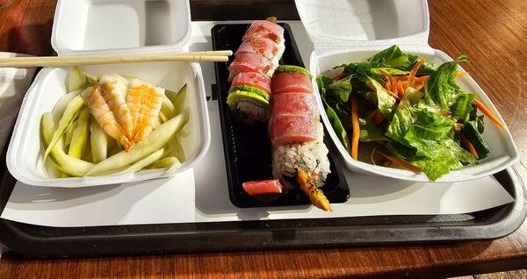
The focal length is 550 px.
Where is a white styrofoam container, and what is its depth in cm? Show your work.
Pixel: (55, 89)
Edge pixels: (10, 141), (205, 99)
Apparent size = sqrt((205 - 10)^2 + (141 - 99)^2) = 199 px
Real size: about 14.5 cm
Distance = focal length * real size / apparent size = 550 * 14.5 / 199 = 40.1 cm
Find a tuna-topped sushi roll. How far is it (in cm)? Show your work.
Pixel: (299, 134)
Edge pixels: (286, 66), (314, 204)
Apparent size = sqrt((314 - 286)^2 + (204 - 66)^2) = 141 px
Real size: about 10.8 cm
Distance = focal length * real size / apparent size = 550 * 10.8 / 141 = 42.1 cm
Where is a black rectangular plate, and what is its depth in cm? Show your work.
Pixel: (256, 138)
Edge pixels: (221, 25), (285, 204)
Apparent size = sqrt((285 - 221)^2 + (204 - 25)^2) = 190 px
Real size: about 15.1 cm
Distance = focal length * real size / apparent size = 550 * 15.1 / 190 = 43.7 cm
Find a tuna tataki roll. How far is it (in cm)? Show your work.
Pixel: (249, 64)
Edge pixels: (228, 67), (270, 64)
Apparent size = sqrt((270 - 228)^2 + (67 - 64)^2) = 42 px
Real size: about 3.6 cm
Distance = focal length * real size / apparent size = 550 * 3.6 / 42 = 47.1 cm
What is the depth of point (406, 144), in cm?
43.1
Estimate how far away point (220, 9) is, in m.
0.552
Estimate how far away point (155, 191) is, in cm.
40.6
